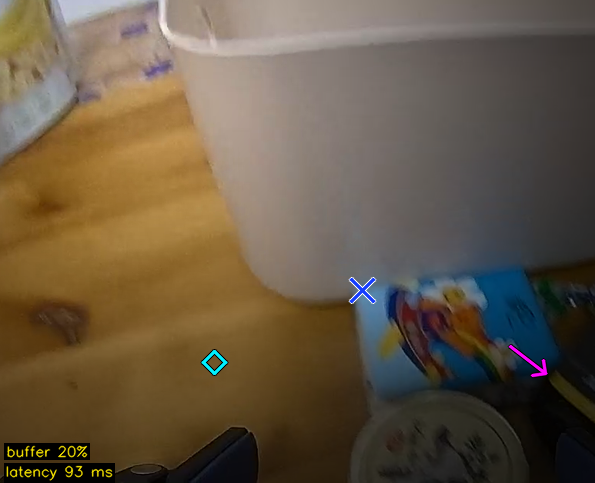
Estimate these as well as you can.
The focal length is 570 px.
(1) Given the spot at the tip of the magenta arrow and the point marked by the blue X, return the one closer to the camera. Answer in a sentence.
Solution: Comparing how far the spot at the tip of the magenta arrow and the point marked by the blue X are from the camera, the nearer is the spot at the tip of the magenta arrow.
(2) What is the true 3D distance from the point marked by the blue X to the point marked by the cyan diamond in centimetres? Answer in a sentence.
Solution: Measured point to point, the point marked by the blue X and the point marked by the cyan diamond are 6.4 cm apart.
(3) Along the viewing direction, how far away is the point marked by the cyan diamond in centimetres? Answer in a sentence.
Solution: From the lens, the point marked by the cyan diamond is about 21.8 cm away.
